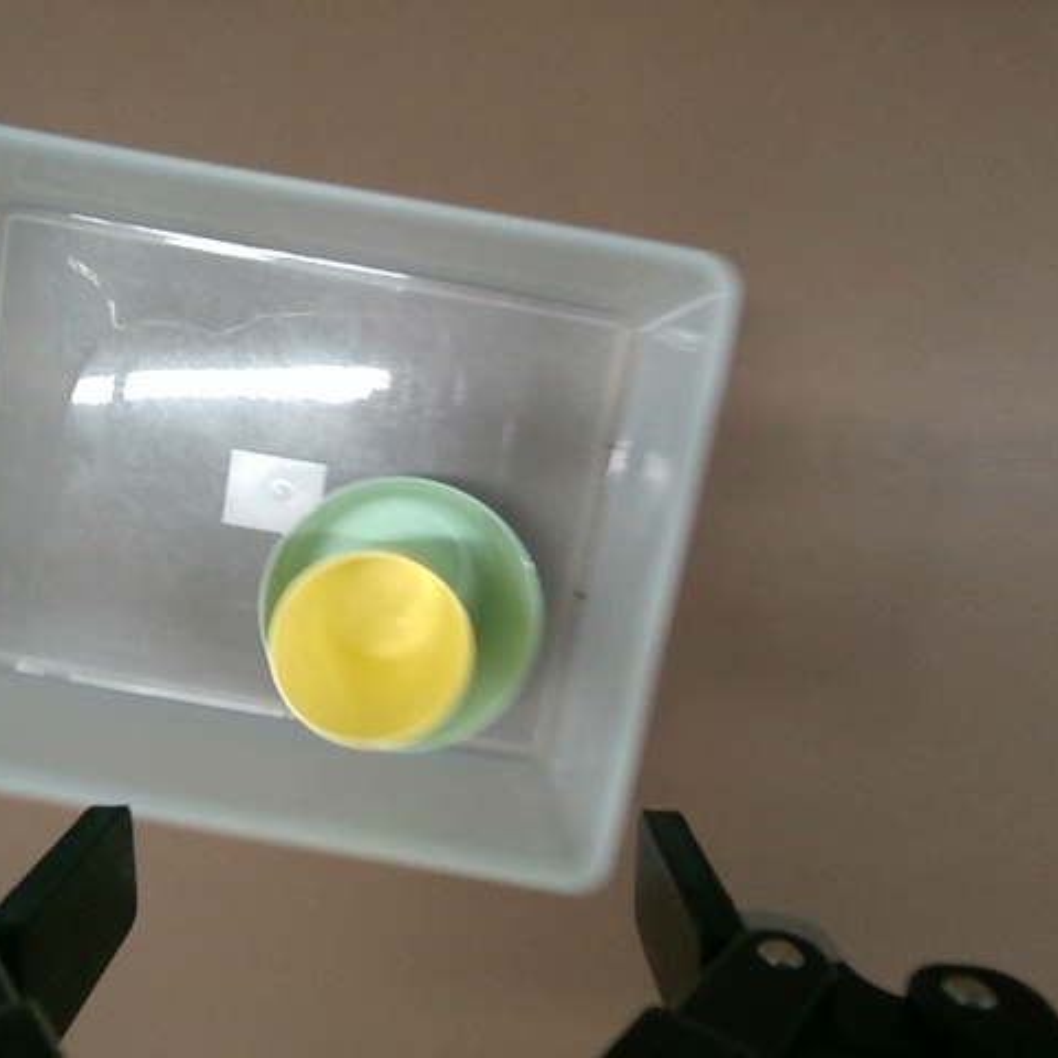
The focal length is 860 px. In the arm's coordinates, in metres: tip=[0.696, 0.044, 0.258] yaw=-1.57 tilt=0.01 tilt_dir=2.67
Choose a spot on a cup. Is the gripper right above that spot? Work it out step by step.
Cup: at (400, 594)
Where the gripper would land: (414, 660)
Gap right in the picture ≈ -0.005 m
Gap up in the picture ≈ 0.025 m
Picture right, in the arm's axes = (cos(yaw), sin(yaw)) = (cos(-1.57), sin(-1.57)) = (0.001, -1.000)
Picture up, in the arm's axes = (-sin(yaw), cos(yaw)) = (1.000, 0.001)
Move = gap right × picture right + gap up × picture up = -0.005 × (0.001, -1.000) + 0.025 × (1.000, 0.001) = (0.025, 0.005) m
New position = tip + move = (0.696, 0.044) + (0.025, 0.005) = (0.721, 0.049) m
Distance to move = √(0.025² + 0.005²) = 0.025 m
Lined up (within 0.02 m)? 0.025 ≥ 0.02, so no
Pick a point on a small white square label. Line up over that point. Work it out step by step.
Small white square label: at (272, 490)
Where the gripper would land: (414, 660)
Gap right in the picture ≈ -0.070 m
Gap up in the picture ≈ 0.062 m
Picture right, in the arm's axes = (cos(yaw), sin(yaw)) = (cos(-1.57), sin(-1.57)) = (0.001, -1.000)
Picture up, in the arm's axes = (-sin(yaw), cos(yaw)) = (1.000, 0.001)
Move = gap right × picture right + gap up × picture up = -0.070 × (0.001, -1.000) + 0.062 × (1.000, 0.001) = (0.062, 0.070) m
New position = tip + move = (0.696, 0.044) + (0.062, 0.070) = (0.758, 0.114) m
Distance to move = √(0.062² + 0.070²) = 0.094 m
Lined up before the move (within 0.02 m)? 0.094 ≥ 0.02, so no
